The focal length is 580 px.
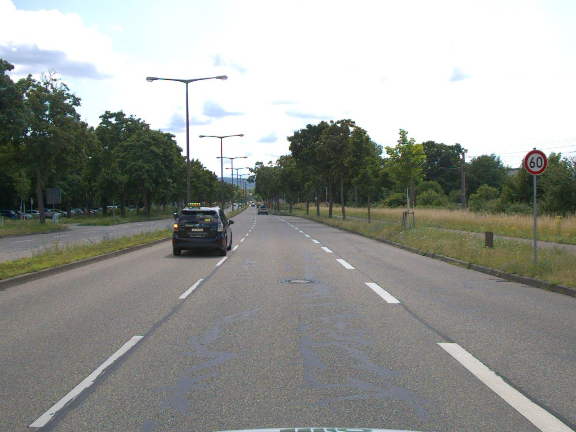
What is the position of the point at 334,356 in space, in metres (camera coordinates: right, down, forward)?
(0.51, 1.44, 6.25)

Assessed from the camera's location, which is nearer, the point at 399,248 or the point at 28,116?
the point at 399,248

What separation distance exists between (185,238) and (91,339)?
36.6 ft

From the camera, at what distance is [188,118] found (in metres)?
40.7

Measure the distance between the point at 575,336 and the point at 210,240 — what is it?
1220 centimetres

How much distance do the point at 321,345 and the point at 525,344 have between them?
2.48m

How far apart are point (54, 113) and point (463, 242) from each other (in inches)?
1518

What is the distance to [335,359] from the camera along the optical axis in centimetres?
607

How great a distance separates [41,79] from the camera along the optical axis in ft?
153

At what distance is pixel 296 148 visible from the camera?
68.6 metres

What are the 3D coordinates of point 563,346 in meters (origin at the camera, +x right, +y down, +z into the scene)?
(3.33, 1.50, 6.98)

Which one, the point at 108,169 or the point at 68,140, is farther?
the point at 108,169

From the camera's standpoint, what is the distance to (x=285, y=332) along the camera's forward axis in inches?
292

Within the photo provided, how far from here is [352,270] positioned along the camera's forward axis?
1547cm

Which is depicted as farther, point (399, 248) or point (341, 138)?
point (341, 138)

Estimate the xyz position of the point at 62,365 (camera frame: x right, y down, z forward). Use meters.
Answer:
(-2.23, 1.42, 5.79)

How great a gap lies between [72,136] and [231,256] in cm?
3029

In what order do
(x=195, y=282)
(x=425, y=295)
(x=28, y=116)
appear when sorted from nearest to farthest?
(x=425, y=295)
(x=195, y=282)
(x=28, y=116)

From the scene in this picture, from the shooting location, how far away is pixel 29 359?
6052mm

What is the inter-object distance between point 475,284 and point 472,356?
6892mm

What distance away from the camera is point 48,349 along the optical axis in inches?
253

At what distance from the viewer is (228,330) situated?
292 inches

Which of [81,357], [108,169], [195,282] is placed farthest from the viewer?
[108,169]
